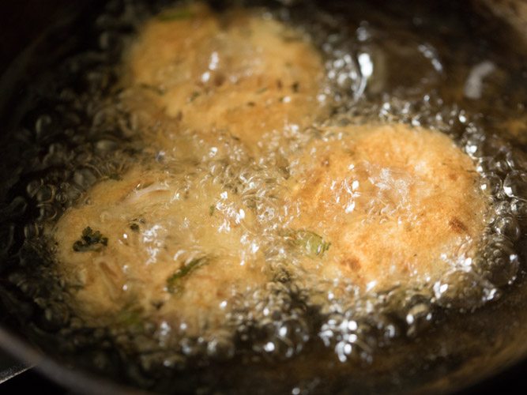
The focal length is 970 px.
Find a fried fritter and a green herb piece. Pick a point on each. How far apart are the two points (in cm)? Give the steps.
Fried fritter: at (158, 250), depth ≈ 30.5 cm
Green herb piece: at (309, 242), depth ≈ 31.0 cm
Difference across the image ≈ 4.8 cm
Depth difference = 31.0 - 30.5 = 0.5 cm
Straight-line distance = √(difference across the image² + depth difference²) = √(4.8² + 0.5²) = 4.8 cm
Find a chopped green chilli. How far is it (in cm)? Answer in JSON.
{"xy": [183, 273], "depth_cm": 30.1}
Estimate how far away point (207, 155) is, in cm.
33.4
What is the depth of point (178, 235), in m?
0.31
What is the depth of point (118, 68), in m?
0.37
